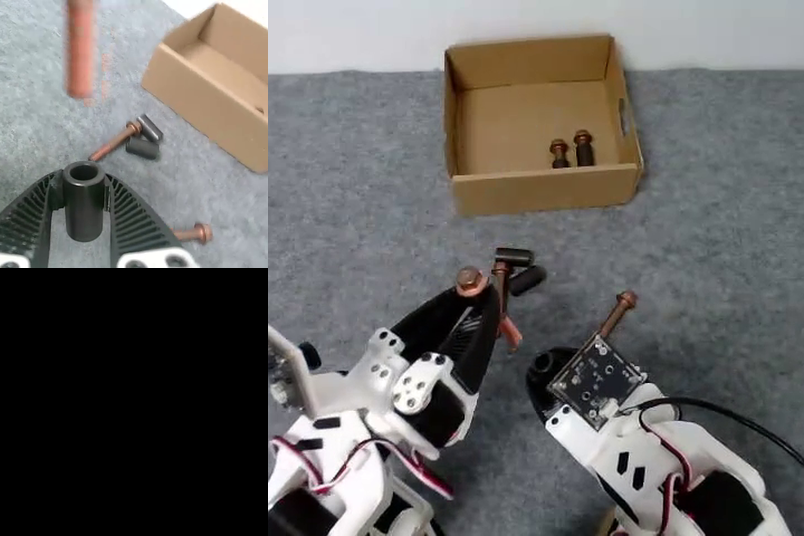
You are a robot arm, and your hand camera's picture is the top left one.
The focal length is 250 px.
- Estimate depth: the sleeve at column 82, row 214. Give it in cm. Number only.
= 12.0
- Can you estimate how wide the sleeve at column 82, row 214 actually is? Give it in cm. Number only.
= 1.9
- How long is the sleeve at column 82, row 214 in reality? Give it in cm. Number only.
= 4.2
